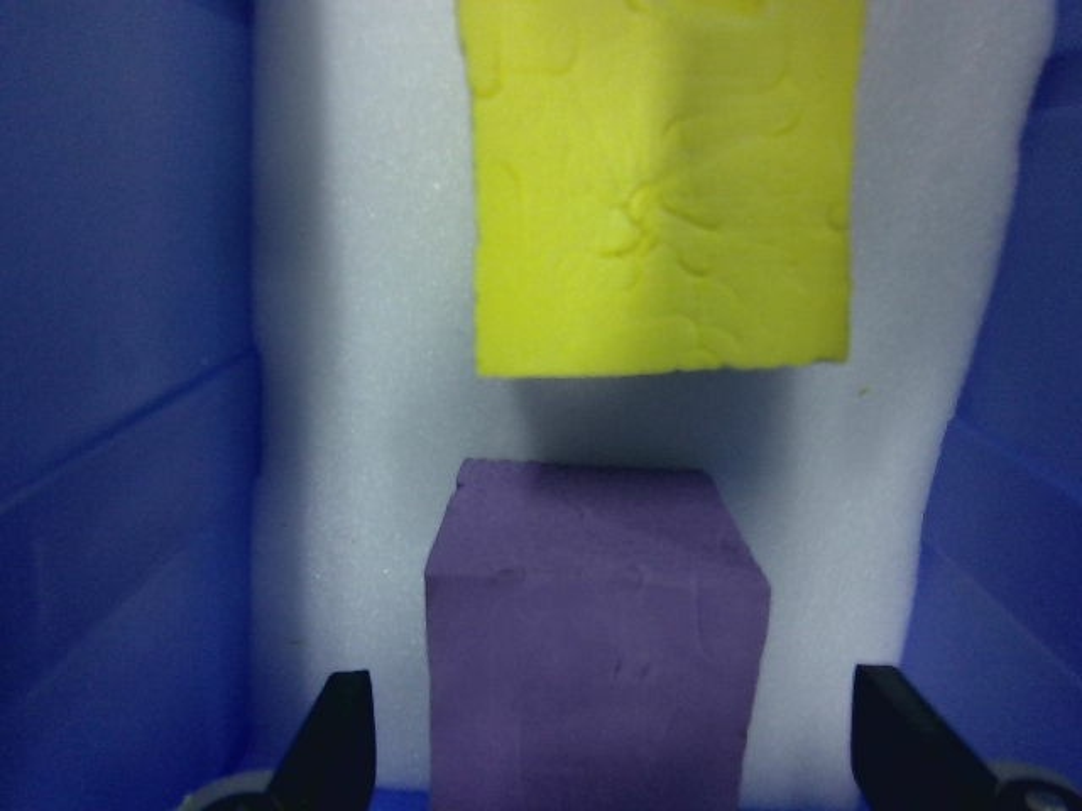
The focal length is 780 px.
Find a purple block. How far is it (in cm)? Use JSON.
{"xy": [592, 642], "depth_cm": 14.2}
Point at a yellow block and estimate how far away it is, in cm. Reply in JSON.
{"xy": [660, 188], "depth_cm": 11.9}
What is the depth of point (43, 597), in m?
0.122
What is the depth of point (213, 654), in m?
0.188
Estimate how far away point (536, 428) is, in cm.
19.3
